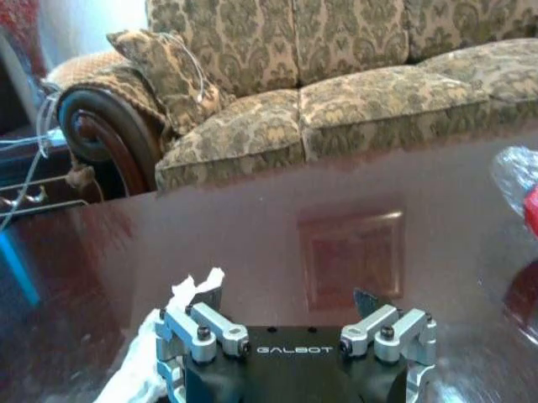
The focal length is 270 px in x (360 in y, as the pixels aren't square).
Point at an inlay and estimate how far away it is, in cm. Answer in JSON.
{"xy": [353, 248], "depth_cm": 31.8}
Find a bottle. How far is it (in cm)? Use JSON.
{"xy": [521, 189], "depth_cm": 29.0}
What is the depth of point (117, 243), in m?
0.44
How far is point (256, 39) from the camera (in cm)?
134.1
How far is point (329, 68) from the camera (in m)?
1.34
